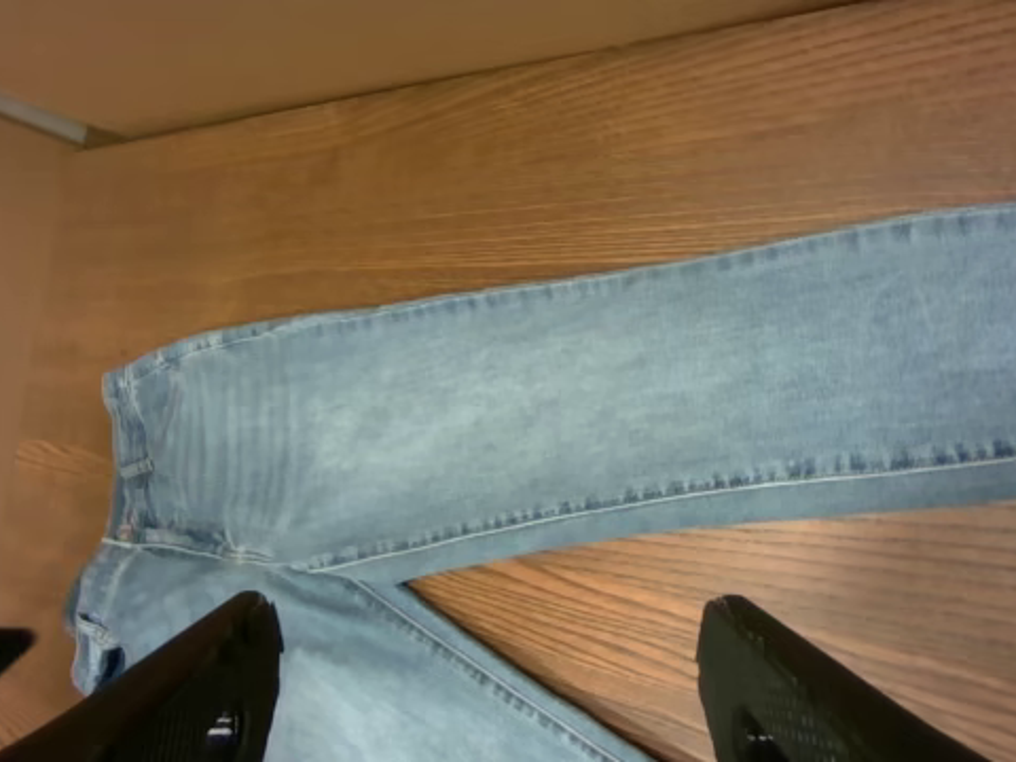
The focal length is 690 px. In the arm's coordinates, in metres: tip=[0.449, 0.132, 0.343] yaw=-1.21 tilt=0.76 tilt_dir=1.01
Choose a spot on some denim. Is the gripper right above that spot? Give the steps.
Denim: at (913, 360)
Spot straight below the gripper: (791, 519)
Gap right in the picture ≈ 0.066 m
Gap up in the picture ≈ 0.087 m
Picture right, in the arm's axes = (cos(yaw), sin(yaw)) = (cos(-1.21), sin(-1.21)) = (0.353, -0.936)
Picture up, in the arm's axes = (-sin(yaw), cos(yaw)) = (0.936, 0.353)
Move = gap right × picture right + gap up × picture up = 0.066 × (0.353, -0.936) + 0.087 × (0.936, 0.353) = (0.105, -0.031) m
Goal = tip + move = (0.449, 0.132) + (0.105, -0.031) = (0.554, 0.101) m
Distance to move = √(0.105² + (-0.031)²) = 0.109 m
Lined up (within 0.02 m)? 0.109 ≥ 0.02, so no
